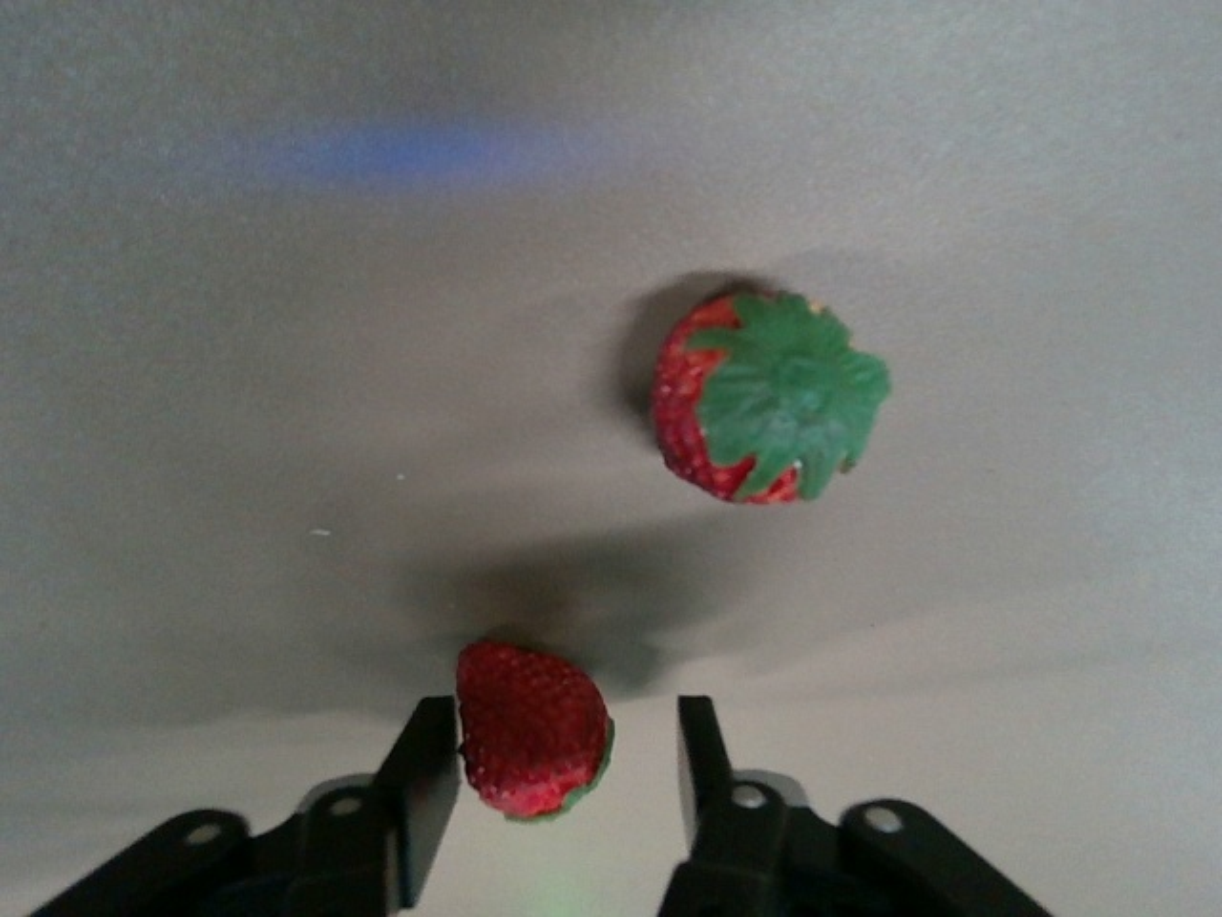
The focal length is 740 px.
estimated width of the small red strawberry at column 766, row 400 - 30 mm
